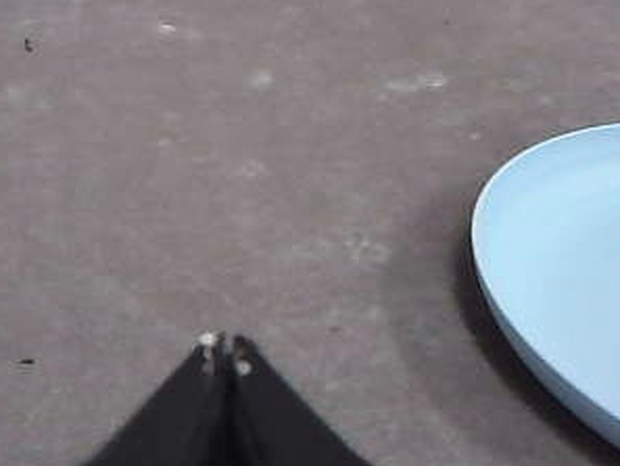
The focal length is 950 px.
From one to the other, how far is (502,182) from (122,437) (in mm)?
282

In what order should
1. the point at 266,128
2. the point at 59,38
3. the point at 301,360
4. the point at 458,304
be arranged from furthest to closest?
the point at 59,38
the point at 266,128
the point at 458,304
the point at 301,360

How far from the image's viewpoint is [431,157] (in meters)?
0.42

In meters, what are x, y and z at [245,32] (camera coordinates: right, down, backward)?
(-0.036, -0.113, -0.525)

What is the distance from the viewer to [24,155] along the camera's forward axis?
15.89 inches

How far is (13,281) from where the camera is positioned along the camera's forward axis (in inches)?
13.19

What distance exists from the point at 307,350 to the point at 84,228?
0.348 feet

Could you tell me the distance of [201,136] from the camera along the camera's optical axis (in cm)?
42.7

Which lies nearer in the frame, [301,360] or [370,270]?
[301,360]

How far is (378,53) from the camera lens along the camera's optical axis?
51.3cm

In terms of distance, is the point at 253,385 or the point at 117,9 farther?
the point at 117,9

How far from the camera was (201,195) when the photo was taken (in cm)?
38.8

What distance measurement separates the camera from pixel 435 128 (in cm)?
44.8

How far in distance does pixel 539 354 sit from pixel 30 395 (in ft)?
0.51

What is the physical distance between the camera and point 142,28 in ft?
1.72

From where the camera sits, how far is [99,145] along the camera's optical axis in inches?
16.38

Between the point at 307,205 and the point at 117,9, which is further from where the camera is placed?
the point at 117,9

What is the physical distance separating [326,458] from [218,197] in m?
0.30

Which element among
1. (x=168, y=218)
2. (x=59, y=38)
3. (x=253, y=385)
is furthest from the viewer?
(x=59, y=38)

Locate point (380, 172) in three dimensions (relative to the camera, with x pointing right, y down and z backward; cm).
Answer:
(3.1, -2.6, -41.3)

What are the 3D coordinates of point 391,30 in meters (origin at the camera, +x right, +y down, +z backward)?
(0.046, -0.115, -0.538)

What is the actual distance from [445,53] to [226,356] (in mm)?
418

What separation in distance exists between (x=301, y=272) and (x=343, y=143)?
0.327 feet
